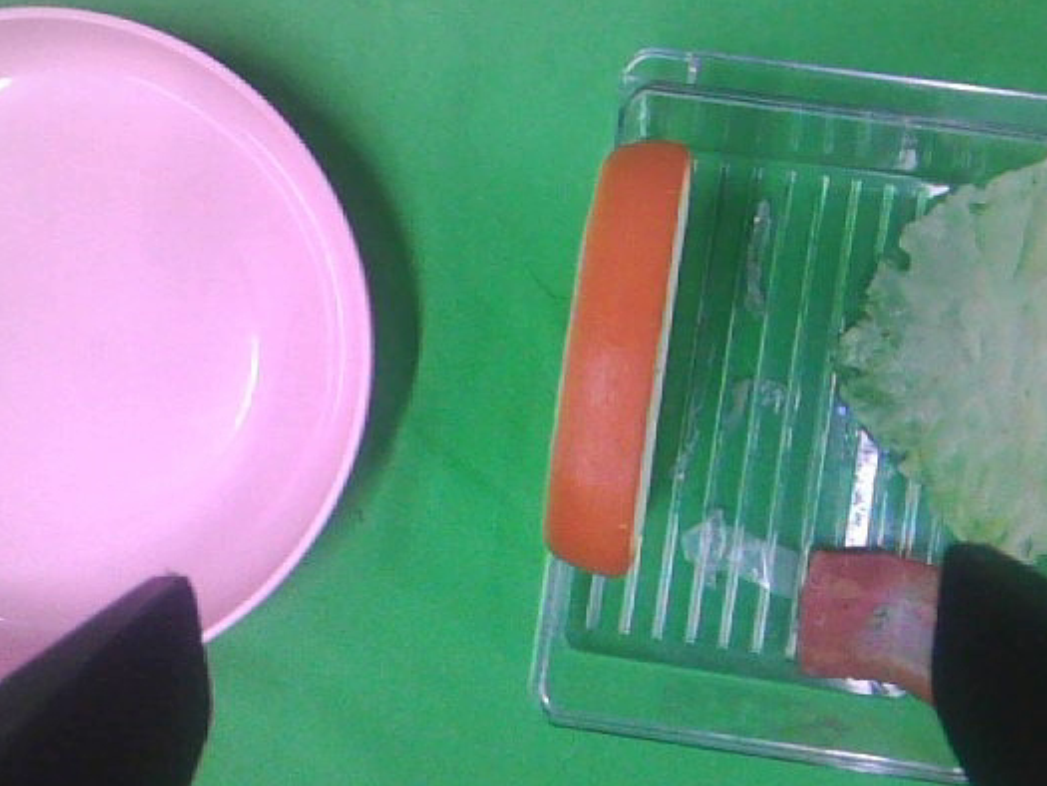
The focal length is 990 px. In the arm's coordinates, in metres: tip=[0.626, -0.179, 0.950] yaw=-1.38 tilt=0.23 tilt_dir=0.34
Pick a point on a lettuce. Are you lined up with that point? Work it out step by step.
Lettuce: pixel (1004, 362)
Spot straight below the gripper: (559, 473)
Error right in the image ≈ 0.128 m
Error up in the image ≈ 0.013 m
Image right, in the arm's axes = (cos(yaw), sin(yaw)) = (cos(-1.38), sin(-1.38)) = (0.190, -0.982)
Image up, in the arm's axes = (-sin(yaw), cos(yaw)) = (0.982, 0.190)
Move = error right × image right + error up × image up = 0.128 × (0.190, -0.982) + 0.013 × (0.982, 0.190) = (0.037, -0.123) m
Target = tip + move = (0.626, -0.179) + (0.037, -0.123) = (0.663, -0.302) m
Distance to move = √(0.037² + (-0.123)²) = 0.128 m
Lined up (within 0.02 m)? 0.128 ≥ 0.02, so no
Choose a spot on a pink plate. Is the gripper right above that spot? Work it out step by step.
Pink plate: pixel (144, 336)
Spot straight below the gripper: (559, 473)
Error right in the image ≈ -0.137 m
Error up in the image ≈ 0.013 m
Image right, in the arm's axes = (cos(yaw), sin(yaw)) = (cos(-1.38), sin(-1.38)) = (0.190, -0.982)
Image up, in the arm's axes = (-sin(yaw), cos(yaw)) = (0.982, 0.190)
Move = error right × image right + error up × image up = -0.137 × (0.190, -0.982) + 0.013 × (0.982, 0.190) = (-0.013, 0.137) m
Target = tip + move = (0.626, -0.179) + (-0.013, 0.137) = (0.613, -0.042) m
Distance to move = √((-0.013)² + 0.137²) = 0.138 m
Lined up (within 0.02 m)? 0.138 ≥ 0.02, so no
